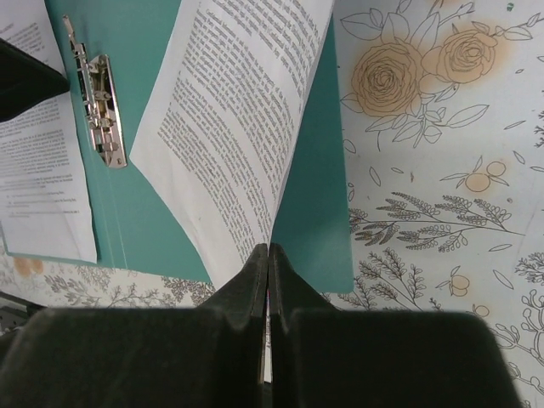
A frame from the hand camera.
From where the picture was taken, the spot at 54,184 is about 37 centimetres away.
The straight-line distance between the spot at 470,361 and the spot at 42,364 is 4 centimetres.
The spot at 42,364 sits 3 centimetres from the camera.
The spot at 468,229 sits 19 centimetres from the camera.
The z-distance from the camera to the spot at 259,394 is 7 centimetres.
